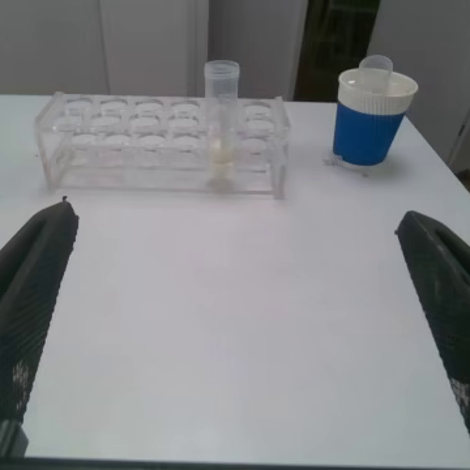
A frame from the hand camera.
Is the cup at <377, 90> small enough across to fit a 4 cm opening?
No.
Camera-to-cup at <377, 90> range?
From the viewpoint of this photo, the cup at <377, 90> is 42 cm away.
